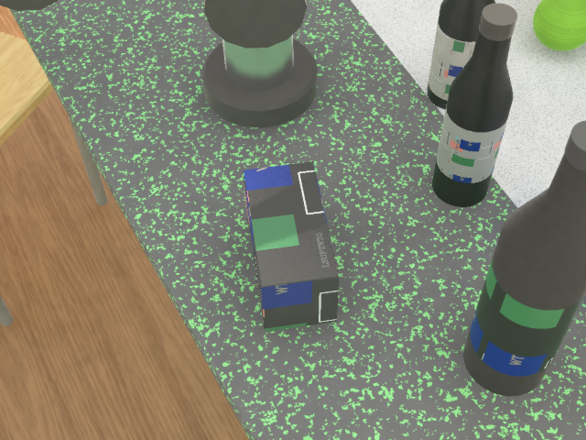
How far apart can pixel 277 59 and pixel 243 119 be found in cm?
8.0

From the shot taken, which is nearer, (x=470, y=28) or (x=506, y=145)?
(x=470, y=28)

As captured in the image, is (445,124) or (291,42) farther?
(291,42)

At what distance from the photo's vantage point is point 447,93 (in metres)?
0.94

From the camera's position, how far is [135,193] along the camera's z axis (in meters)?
0.89

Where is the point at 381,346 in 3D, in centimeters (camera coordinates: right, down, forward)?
(8.3, 11.9, 77.5)

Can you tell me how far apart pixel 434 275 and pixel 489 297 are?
0.16 meters

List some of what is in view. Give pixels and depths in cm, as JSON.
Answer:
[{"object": "box", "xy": [290, 247], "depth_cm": 74.8}]

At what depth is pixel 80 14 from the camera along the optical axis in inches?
42.29

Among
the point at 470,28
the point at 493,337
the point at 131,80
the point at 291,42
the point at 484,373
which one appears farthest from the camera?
the point at 131,80

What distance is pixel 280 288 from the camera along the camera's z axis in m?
0.73

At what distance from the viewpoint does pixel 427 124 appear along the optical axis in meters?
0.95

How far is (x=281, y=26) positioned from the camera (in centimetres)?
84.2

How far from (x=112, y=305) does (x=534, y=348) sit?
1.35m

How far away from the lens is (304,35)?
1.04 meters

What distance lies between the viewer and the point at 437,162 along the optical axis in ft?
2.81

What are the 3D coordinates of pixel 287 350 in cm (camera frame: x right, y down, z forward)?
(-0.6, 12.3, 77.3)

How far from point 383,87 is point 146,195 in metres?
0.31
